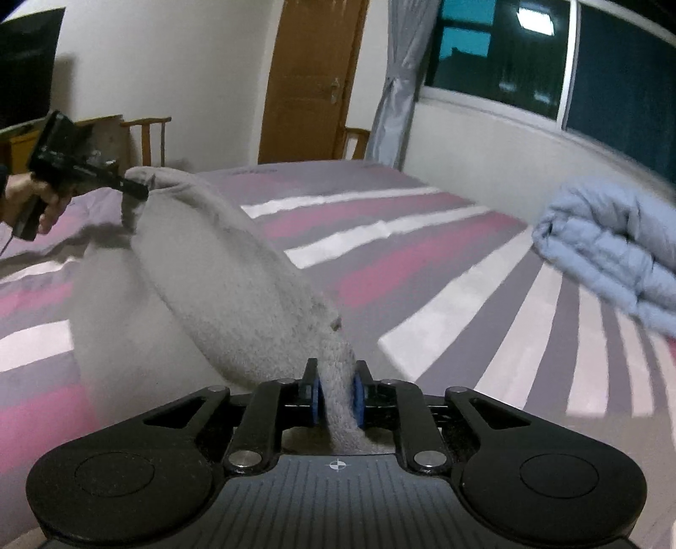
Q: How far apart are the wooden door at [312, 79] and the surface at [309, 187] in real space, point to point? (in meters)
A: 1.543
Q: Which of the surface at [287, 96] and the surface at [319, 203] is at the greater distance from the camera?
A: surface at [287, 96]
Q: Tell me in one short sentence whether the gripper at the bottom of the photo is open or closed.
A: The gripper is closed on a piece of grey fabric.
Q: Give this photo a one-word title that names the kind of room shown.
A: Bedroom
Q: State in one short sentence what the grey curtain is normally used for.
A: It is used to cover the window and block light.
Q: Camera distance of the surface at [233, 344]? (in meters)
A: 0.163
